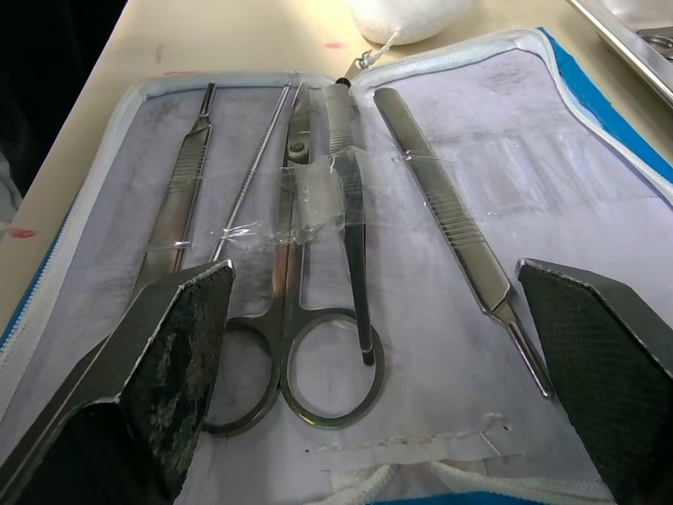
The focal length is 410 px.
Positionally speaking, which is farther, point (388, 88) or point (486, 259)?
point (388, 88)

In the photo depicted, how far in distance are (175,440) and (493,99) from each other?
138 mm

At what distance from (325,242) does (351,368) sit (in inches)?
1.36

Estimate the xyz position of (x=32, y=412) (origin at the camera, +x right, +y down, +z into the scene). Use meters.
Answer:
(-0.062, 0.034, 0.083)

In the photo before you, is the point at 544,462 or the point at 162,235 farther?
the point at 162,235

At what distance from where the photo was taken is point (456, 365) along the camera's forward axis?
9.2cm

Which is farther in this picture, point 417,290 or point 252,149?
point 252,149

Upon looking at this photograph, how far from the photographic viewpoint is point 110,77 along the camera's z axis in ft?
0.570

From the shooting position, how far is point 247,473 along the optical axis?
80 millimetres

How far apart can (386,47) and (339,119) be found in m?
0.064

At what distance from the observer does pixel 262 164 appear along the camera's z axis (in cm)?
13.0

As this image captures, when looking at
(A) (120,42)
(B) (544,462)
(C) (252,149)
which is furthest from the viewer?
(A) (120,42)

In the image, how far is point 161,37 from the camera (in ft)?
0.666

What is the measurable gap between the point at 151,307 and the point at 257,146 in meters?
0.081

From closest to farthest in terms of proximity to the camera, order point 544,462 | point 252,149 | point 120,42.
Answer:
point 544,462 < point 252,149 < point 120,42

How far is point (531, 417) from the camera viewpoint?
0.083 m

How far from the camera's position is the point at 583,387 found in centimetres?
7.5

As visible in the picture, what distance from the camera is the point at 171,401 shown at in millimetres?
65

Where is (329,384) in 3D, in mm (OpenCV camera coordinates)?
(-2, 30, 91)

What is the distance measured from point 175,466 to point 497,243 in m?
0.089

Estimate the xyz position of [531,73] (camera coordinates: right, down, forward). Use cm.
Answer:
(7.1, -6.4, 14.8)

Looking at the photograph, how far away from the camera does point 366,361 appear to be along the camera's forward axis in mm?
93
